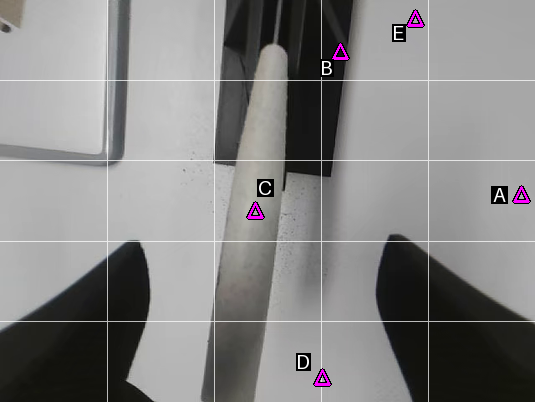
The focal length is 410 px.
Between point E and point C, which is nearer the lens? point C
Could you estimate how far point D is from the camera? 287 millimeters
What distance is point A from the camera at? 262 millimeters
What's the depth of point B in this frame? 247 millimeters
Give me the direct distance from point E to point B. 49 millimeters
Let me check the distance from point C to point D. 207 millimeters
